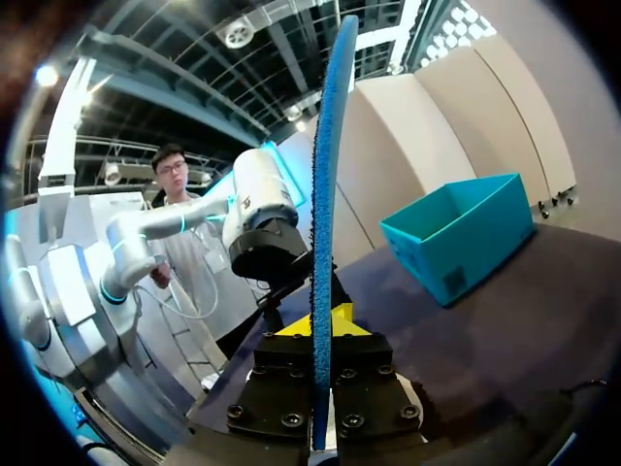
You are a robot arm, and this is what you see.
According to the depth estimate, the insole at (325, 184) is 6.7 cm from the camera.
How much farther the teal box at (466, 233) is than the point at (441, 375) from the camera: 9.5 cm.
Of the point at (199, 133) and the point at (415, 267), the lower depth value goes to the point at (415, 267).
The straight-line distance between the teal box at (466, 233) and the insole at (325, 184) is 33.1 cm.
